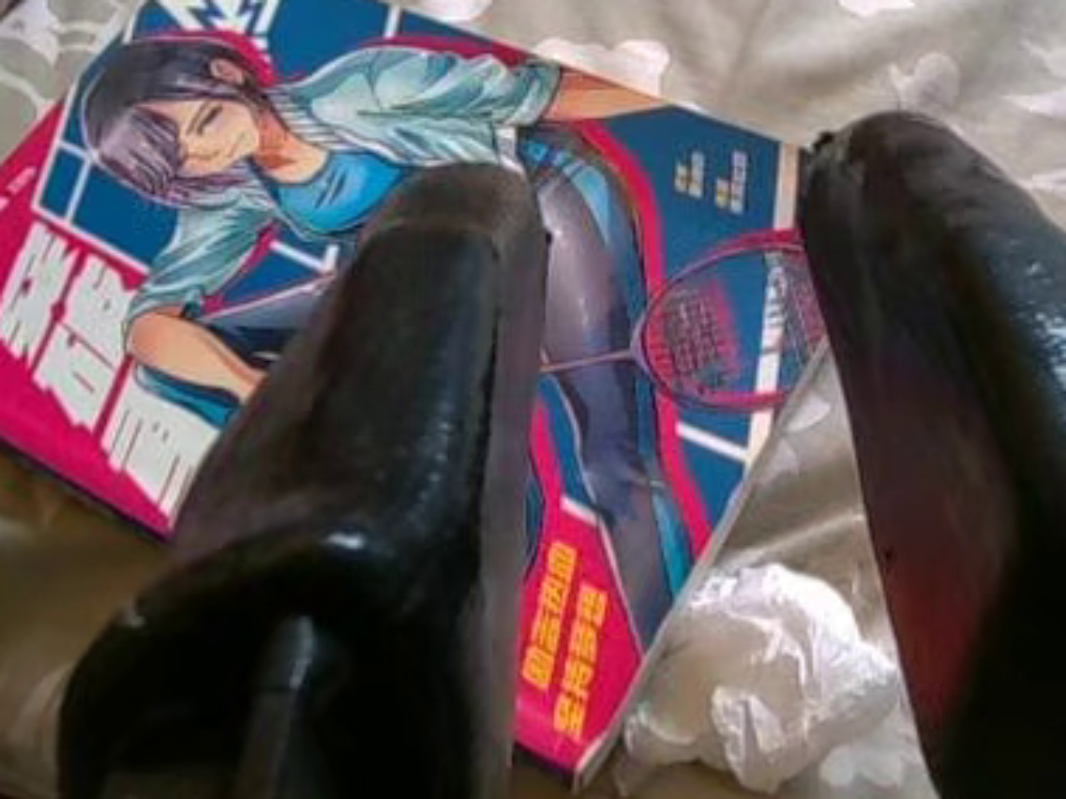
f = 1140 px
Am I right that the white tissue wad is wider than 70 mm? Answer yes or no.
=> No
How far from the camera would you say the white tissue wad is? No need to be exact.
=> 231 mm.
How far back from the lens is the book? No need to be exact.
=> The depth is 277 mm.
